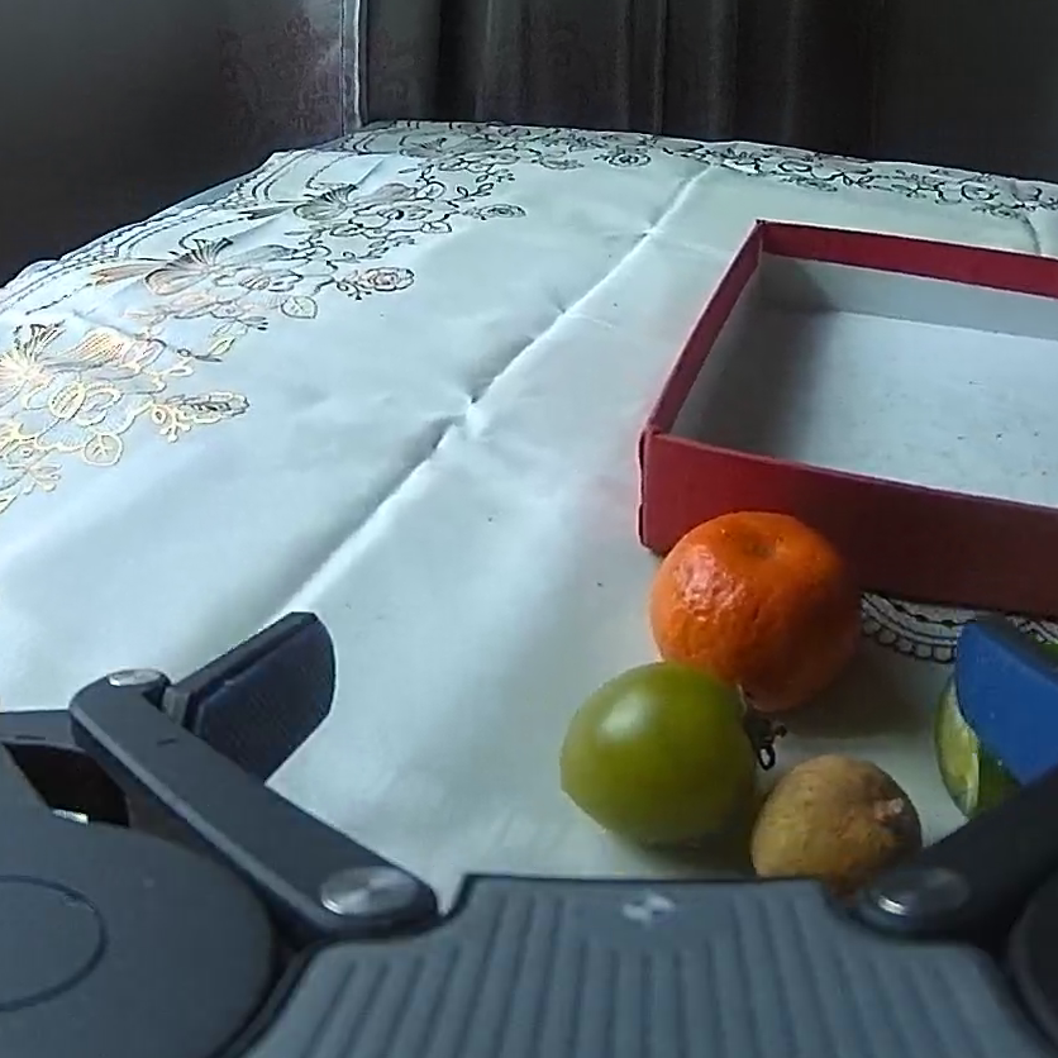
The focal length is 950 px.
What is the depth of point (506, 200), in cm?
52.5
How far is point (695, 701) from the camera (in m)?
0.15
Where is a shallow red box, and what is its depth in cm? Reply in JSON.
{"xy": [1014, 433], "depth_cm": 29.6}
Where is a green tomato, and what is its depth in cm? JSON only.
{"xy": [656, 753], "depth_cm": 14.9}
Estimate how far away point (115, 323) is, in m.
0.35
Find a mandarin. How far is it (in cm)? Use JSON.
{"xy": [753, 599], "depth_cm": 17.9}
